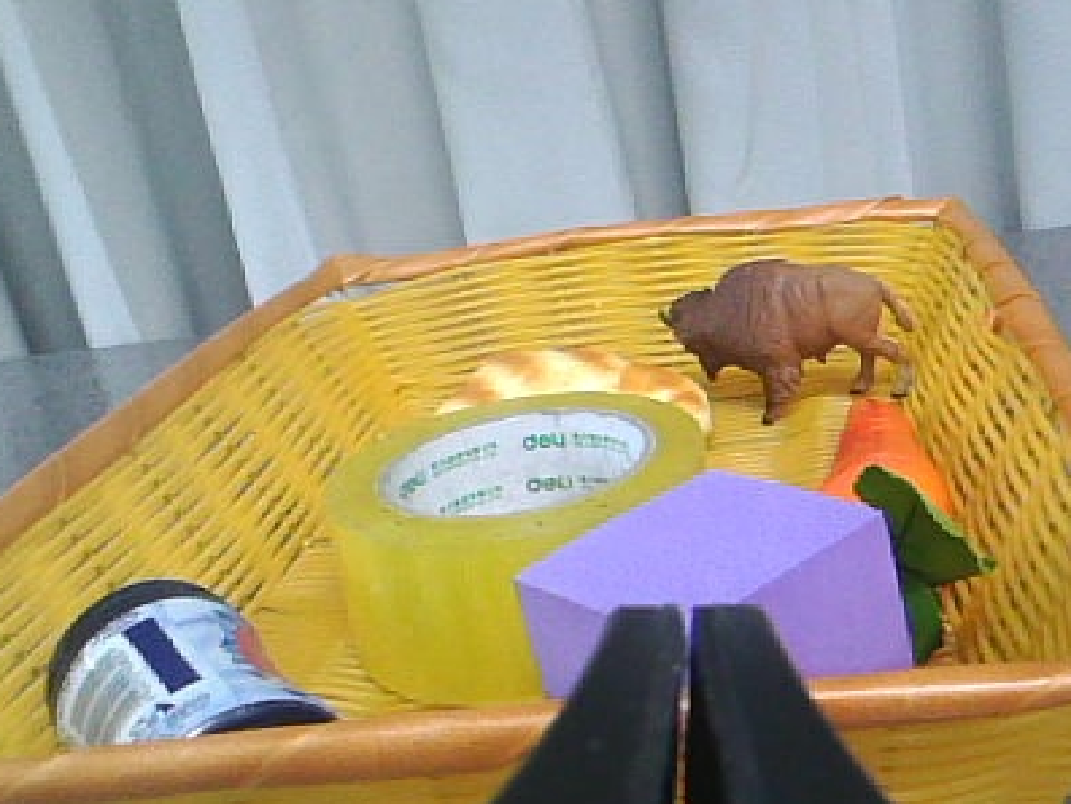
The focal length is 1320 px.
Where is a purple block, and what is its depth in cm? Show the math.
Pixel: (710, 576)
Opposite edges: (522, 592), (896, 563)
Size in the image = √((896 − 522)² + (592 − 563)²) = 375 px
True size ≈ 7.8 cm
Depth = focal length × true size ÷ size in the image = 1320 × 7.8 ÷ 375 = 27.5 cm
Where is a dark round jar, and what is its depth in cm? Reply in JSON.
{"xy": [174, 667], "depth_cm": 27.2}
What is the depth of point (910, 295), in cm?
55.3
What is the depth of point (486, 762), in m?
0.211
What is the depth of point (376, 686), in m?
0.362
